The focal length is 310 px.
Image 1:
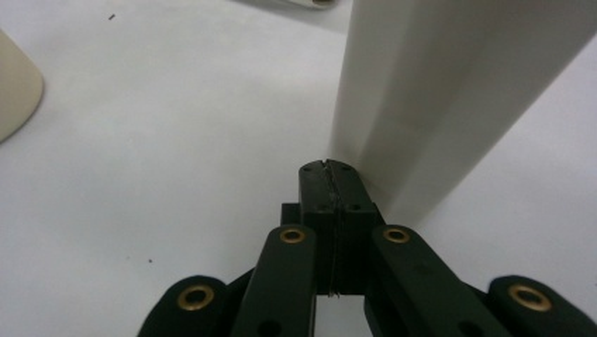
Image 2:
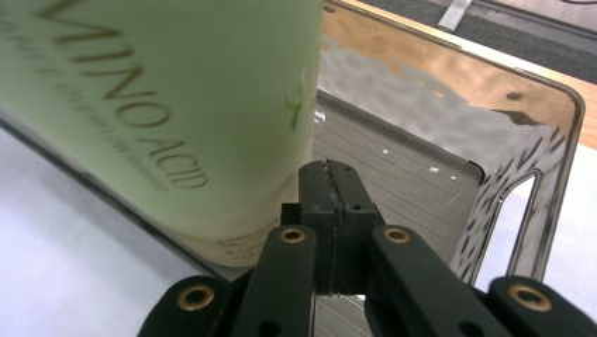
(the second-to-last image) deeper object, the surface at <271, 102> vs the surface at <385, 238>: The surface at <271, 102>.
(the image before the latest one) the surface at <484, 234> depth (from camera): 0.129 m.
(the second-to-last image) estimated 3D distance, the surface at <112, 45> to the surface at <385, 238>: 0.205 m.
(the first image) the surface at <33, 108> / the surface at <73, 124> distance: 0.024 m.
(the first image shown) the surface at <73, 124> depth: 0.161 m.
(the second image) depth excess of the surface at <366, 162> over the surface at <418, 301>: 0.154 m.
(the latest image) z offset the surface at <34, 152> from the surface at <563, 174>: 0.094 m.
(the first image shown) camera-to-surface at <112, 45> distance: 0.192 m.
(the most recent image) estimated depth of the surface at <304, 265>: 0.062 m.
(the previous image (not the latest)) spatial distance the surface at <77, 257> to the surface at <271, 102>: 0.114 m.
